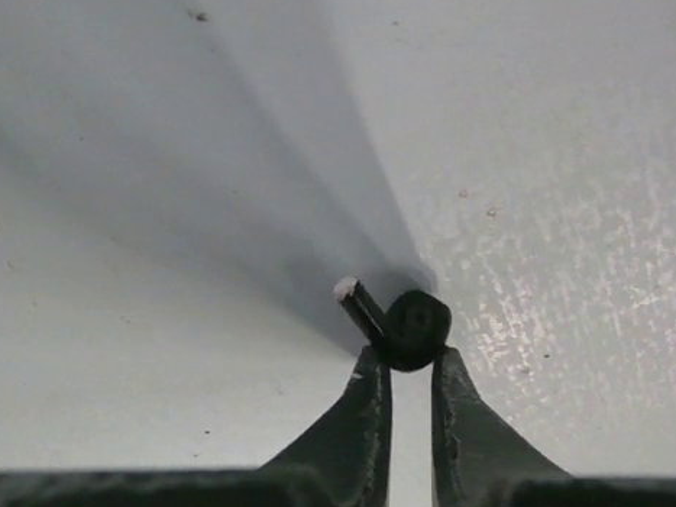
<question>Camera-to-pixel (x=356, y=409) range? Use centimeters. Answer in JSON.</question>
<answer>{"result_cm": 10.0}</answer>
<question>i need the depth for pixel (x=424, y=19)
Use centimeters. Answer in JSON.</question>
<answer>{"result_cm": 10.5}</answer>
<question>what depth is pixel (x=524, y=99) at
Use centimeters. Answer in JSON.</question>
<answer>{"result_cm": 11.5}</answer>
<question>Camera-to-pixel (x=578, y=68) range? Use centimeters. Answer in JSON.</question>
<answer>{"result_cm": 11.2}</answer>
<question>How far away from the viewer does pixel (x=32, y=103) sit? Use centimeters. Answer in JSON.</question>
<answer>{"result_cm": 10.9}</answer>
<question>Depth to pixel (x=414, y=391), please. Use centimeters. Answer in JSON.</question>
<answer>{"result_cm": 13.1}</answer>
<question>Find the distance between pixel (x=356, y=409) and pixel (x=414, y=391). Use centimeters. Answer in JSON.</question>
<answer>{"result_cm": 3.4}</answer>
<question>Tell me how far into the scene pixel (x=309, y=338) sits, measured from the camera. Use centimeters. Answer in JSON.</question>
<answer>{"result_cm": 14.7}</answer>
